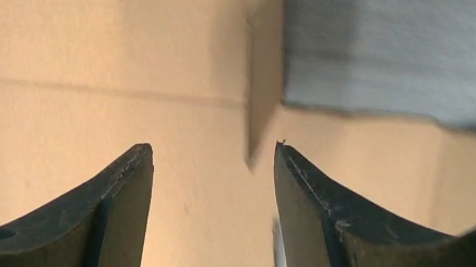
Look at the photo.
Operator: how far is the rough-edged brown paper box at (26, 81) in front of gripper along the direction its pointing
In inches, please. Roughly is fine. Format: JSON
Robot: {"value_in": 3}
